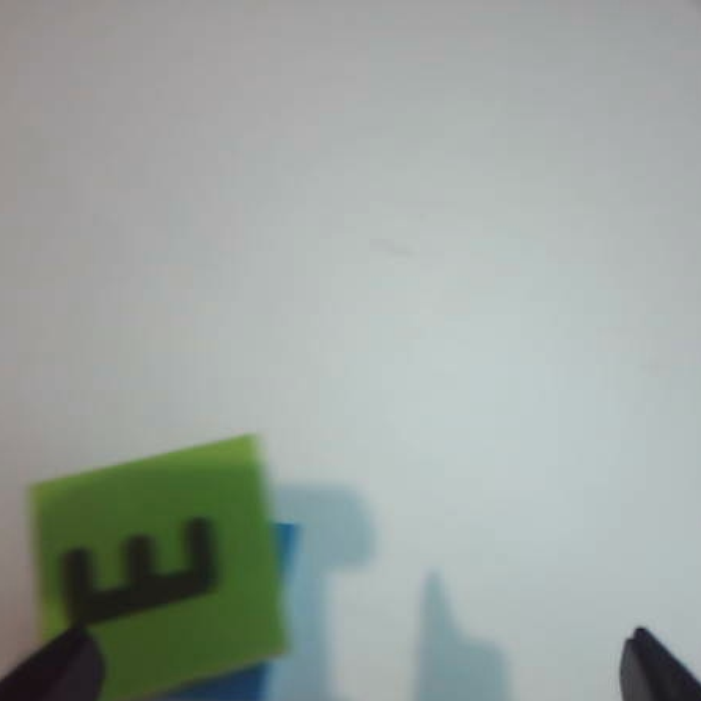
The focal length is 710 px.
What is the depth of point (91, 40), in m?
0.32
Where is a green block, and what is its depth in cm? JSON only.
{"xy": [156, 554], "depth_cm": 15.2}
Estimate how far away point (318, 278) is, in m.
0.30
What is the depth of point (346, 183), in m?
0.32
